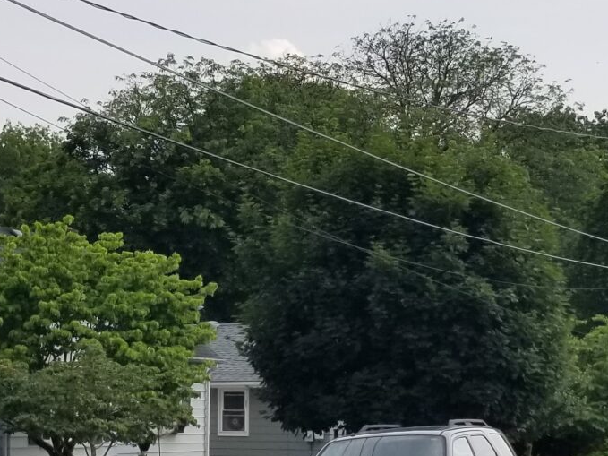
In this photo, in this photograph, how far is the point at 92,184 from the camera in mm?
59459

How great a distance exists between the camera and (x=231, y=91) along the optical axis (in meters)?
62.9

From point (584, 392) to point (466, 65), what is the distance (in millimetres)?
27222

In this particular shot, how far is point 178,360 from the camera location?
27975 mm

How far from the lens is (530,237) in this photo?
119ft

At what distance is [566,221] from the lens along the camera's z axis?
68.6 meters

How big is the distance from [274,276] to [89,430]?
14161 millimetres

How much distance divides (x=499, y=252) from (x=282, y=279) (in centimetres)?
468

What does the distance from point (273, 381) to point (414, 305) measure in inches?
152

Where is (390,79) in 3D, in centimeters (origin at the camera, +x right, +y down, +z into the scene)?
(325, -559, 6755)

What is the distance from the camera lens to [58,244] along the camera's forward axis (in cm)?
2803

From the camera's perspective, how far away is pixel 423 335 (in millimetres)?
34503

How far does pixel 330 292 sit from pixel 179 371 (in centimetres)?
821

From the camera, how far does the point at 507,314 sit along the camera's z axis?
3451 cm

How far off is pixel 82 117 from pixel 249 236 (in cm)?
878

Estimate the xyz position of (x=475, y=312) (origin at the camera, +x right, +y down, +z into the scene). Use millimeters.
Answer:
(3284, 1629, 34293)

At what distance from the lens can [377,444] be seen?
17.6 metres

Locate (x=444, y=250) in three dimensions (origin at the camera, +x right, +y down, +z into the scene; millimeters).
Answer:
(2714, 443, 34543)
